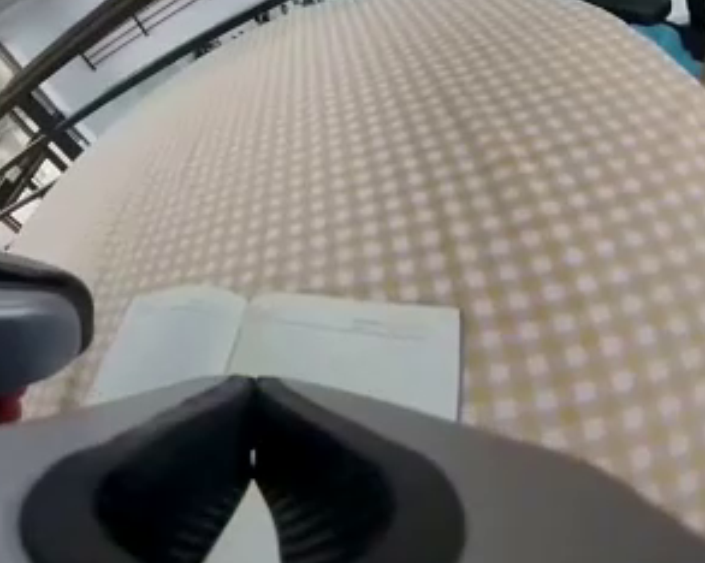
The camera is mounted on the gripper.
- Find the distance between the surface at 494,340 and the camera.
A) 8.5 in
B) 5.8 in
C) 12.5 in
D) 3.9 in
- A
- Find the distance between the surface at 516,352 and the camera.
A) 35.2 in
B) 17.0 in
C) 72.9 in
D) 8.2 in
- D
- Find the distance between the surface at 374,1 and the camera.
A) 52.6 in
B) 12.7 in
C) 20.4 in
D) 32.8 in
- C
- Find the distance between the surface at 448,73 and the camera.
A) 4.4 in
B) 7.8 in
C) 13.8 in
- C
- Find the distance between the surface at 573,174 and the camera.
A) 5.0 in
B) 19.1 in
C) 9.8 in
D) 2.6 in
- C
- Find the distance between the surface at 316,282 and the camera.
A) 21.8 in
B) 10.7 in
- B
